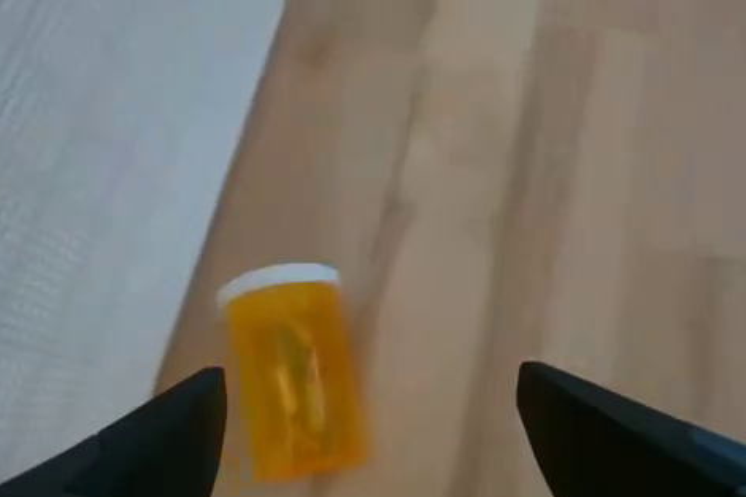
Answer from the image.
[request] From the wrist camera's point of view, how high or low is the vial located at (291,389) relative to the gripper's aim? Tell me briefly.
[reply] Move 1.2 inches down.
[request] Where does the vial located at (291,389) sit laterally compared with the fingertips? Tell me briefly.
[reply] Close to 0.8 inches left.
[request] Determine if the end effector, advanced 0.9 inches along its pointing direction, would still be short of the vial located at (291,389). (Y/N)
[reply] Y
